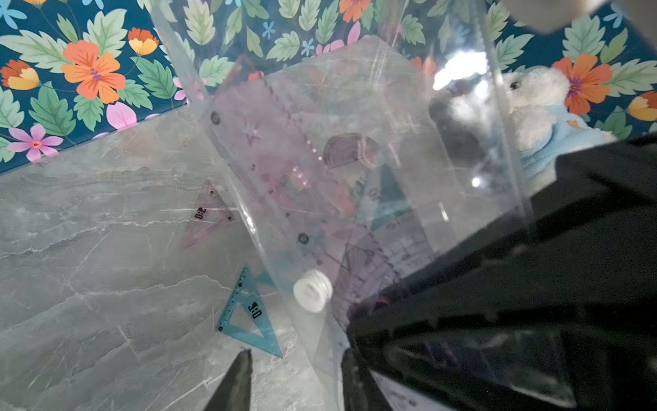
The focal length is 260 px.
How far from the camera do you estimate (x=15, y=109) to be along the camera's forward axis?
320 mm

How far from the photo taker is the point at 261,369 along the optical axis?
10.27 inches

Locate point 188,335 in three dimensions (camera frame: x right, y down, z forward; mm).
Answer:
(-153, 133, 266)

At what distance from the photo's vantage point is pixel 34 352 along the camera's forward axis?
0.773ft

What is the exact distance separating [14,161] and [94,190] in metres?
0.15

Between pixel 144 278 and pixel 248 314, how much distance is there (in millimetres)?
132

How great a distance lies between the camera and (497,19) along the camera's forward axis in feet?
1.67

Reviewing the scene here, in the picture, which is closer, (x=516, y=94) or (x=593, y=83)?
(x=516, y=94)

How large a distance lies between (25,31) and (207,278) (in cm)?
35.9

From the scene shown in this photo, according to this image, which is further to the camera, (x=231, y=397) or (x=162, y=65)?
(x=162, y=65)

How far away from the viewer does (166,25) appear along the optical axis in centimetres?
36.7

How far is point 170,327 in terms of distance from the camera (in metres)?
0.27

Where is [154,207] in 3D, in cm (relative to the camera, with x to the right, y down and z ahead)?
(-24.0, 0.2, 33.7)

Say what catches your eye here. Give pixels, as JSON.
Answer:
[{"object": "white snap button", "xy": [313, 291]}, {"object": "pink straight ruler", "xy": [264, 157]}]

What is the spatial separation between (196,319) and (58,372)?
5.40 inches

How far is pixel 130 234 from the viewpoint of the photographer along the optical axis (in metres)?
0.31

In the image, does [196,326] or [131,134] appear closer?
[196,326]

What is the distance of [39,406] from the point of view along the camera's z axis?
216 millimetres
